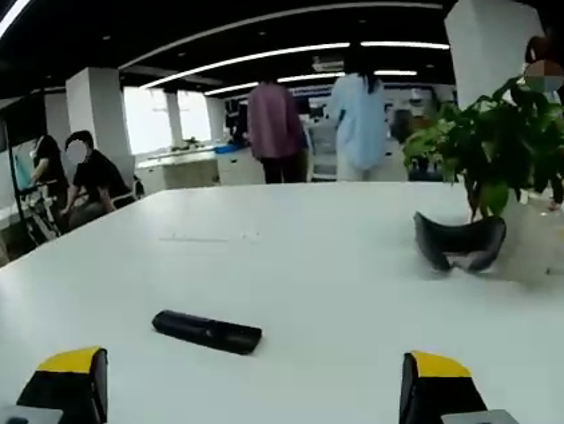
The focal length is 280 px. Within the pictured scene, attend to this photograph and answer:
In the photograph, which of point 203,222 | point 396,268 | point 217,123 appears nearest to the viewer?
point 396,268

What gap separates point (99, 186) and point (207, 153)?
1.481m

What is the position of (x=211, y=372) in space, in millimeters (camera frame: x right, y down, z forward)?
(-72, 174, 263)

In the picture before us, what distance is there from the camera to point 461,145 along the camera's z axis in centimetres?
41.2

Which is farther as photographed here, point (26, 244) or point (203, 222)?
point (26, 244)

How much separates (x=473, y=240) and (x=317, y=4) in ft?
9.627

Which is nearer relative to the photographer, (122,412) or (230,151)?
(122,412)

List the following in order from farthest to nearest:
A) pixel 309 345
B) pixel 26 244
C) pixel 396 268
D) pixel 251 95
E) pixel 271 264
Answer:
pixel 251 95, pixel 26 244, pixel 271 264, pixel 396 268, pixel 309 345

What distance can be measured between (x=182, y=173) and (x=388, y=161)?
2.082 meters

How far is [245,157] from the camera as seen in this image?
2.624 meters

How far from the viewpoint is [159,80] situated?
149.86 inches

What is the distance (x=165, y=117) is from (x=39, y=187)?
3045 millimetres

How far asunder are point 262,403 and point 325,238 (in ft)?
1.311

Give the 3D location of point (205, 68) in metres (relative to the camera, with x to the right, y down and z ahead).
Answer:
(-1.151, -2.250, 3.887)

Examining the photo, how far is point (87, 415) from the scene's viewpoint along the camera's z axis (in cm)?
5.2

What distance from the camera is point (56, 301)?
37.5 cm

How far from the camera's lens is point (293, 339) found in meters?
0.313

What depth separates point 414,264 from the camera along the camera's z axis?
1.468ft

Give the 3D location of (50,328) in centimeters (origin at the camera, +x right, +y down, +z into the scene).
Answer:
(-35.8, 18.5, 30.3)

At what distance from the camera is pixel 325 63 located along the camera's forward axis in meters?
4.248

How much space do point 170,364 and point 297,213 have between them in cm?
54.2

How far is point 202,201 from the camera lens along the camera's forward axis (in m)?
0.986

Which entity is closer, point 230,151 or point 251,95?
point 251,95
